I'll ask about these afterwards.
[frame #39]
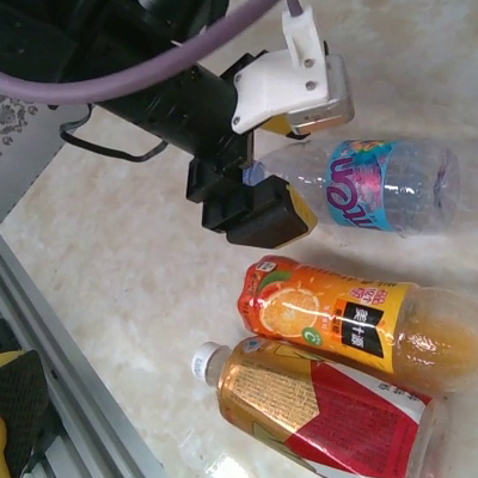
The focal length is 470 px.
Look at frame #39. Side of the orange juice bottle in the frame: right.
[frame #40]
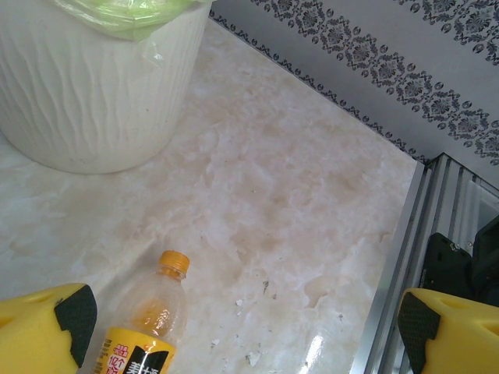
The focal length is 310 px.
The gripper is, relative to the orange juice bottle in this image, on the right.
